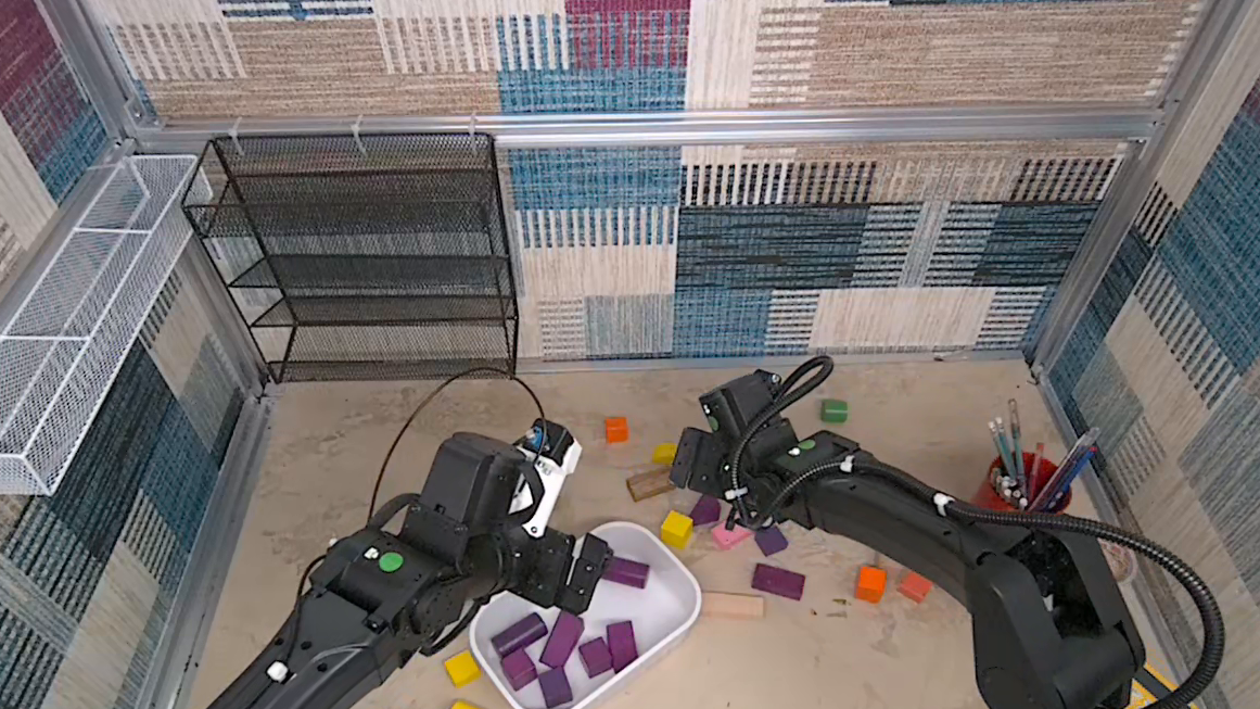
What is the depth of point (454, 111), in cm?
95.7
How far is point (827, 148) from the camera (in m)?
1.011
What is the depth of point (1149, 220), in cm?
102.2
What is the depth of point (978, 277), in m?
1.170
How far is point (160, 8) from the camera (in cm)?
85.6
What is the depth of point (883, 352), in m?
1.279
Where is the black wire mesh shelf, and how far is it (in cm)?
(310, 231), 108.0 cm
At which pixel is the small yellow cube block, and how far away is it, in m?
(465, 671), 0.880 m
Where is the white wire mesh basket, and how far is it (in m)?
(27, 408), 0.726 m
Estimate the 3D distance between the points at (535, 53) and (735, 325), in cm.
48.8
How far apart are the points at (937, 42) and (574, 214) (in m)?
0.466
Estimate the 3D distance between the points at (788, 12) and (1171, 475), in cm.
70.6
